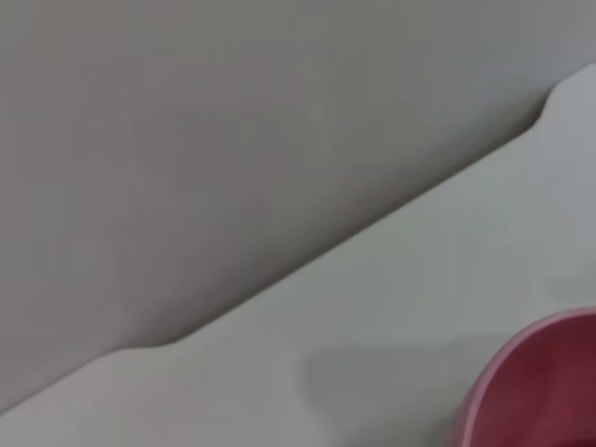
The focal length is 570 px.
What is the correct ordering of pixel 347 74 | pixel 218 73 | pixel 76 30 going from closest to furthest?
pixel 76 30
pixel 218 73
pixel 347 74

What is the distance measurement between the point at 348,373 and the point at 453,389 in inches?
2.43

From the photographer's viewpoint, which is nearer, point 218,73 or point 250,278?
point 218,73

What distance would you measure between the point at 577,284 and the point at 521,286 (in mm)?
32

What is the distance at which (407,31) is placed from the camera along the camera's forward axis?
34.4cm

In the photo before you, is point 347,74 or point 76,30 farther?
point 347,74

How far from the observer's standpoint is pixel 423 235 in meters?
0.405

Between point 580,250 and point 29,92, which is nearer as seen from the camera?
point 29,92

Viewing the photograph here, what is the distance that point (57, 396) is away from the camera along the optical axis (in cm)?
38.7

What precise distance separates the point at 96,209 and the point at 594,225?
0.315m

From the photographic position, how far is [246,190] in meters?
0.364

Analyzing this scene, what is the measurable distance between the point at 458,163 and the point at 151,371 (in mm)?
287

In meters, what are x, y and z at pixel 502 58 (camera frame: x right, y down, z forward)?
(0.150, -0.120, 0.409)

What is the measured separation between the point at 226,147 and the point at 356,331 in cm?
14.5

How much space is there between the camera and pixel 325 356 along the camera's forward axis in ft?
1.189

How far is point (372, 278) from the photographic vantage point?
39.1 cm

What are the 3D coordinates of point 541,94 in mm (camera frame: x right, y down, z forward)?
(202, -107, 464)

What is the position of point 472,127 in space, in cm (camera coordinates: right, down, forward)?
(14.1, -7.7, 44.5)

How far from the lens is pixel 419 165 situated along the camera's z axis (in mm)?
442

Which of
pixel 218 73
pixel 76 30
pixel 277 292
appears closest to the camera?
pixel 76 30

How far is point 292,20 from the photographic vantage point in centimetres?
29.8

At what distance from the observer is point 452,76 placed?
394 millimetres

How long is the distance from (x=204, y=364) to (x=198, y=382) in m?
0.012
